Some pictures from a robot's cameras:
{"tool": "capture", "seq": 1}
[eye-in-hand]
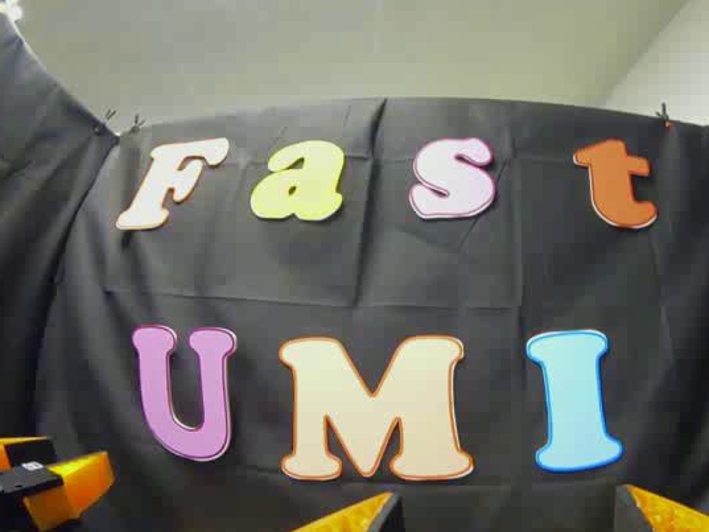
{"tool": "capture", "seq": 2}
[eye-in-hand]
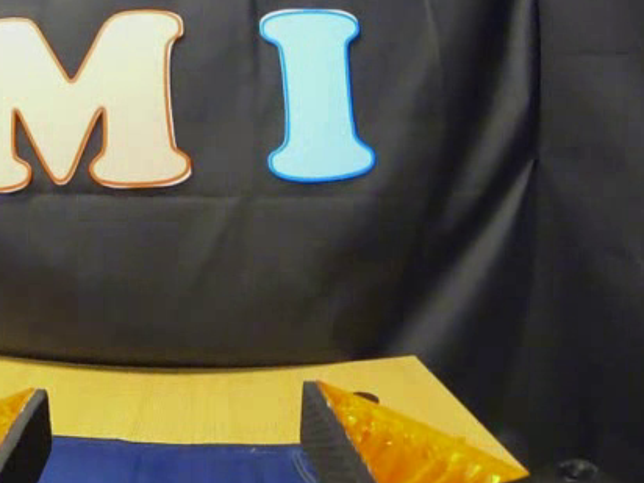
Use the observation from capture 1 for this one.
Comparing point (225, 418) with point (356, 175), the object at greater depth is point (356, 175).
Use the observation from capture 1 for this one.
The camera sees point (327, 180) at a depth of 87.5 centimetres.
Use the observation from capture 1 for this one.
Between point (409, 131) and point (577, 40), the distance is 158.4 centimetres.
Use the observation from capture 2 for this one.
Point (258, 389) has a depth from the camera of 73.2 centimetres.
